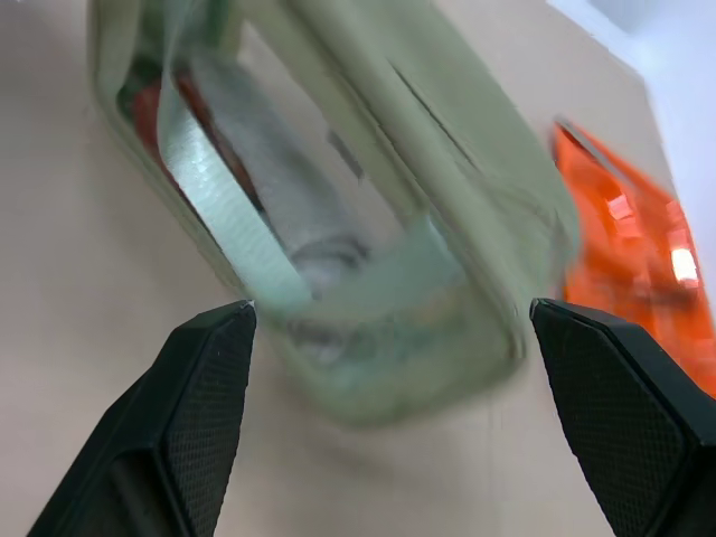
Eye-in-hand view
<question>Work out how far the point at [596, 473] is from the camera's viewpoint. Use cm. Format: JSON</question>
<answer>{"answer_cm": 7.5}</answer>
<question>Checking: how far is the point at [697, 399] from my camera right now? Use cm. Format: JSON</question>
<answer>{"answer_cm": 6.1}</answer>
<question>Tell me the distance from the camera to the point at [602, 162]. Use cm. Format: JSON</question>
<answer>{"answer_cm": 48.6}</answer>
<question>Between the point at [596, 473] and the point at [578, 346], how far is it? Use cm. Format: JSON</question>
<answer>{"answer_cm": 2.2}</answer>
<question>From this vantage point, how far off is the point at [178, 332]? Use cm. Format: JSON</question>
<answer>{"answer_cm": 7.8}</answer>
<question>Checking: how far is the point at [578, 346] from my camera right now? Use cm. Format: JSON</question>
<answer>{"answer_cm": 8.2}</answer>
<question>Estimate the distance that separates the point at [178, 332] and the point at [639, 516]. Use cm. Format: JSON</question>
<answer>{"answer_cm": 7.9}</answer>
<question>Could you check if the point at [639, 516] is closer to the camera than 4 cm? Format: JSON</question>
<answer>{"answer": false}</answer>
